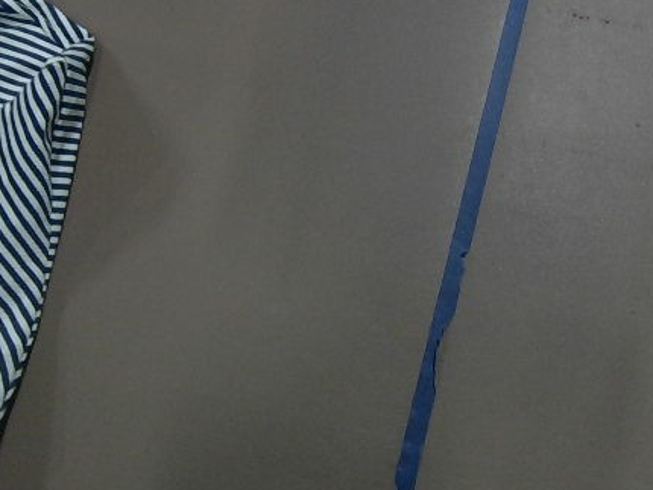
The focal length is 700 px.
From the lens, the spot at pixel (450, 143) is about 0.366 m away.
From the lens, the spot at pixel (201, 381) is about 0.353 m away.
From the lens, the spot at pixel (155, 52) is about 0.398 m away.
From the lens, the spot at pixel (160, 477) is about 0.345 m away.
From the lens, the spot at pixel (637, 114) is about 0.359 m away.
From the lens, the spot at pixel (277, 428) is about 0.344 m away.
